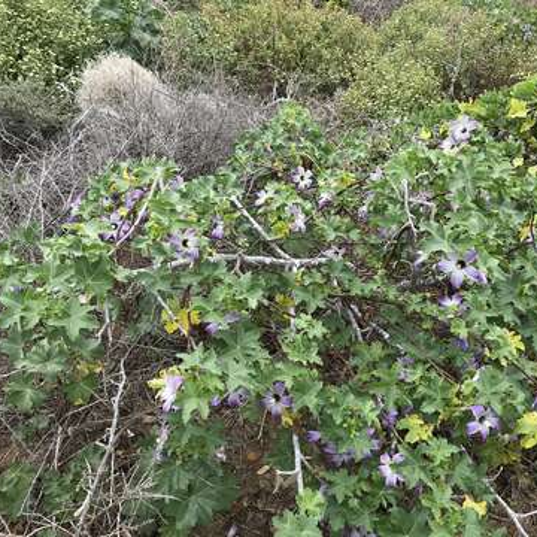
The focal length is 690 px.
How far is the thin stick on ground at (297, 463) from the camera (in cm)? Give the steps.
Endpoints: (296, 433), (297, 492)
Real span ≈ 14.6 cm
Span in pixels = √((297 - 296)² + (492 - 433)²) = 59 px
Depth = focal length × real span / span in pixels = 690 × 14.6 / 59 = 170.7 cm
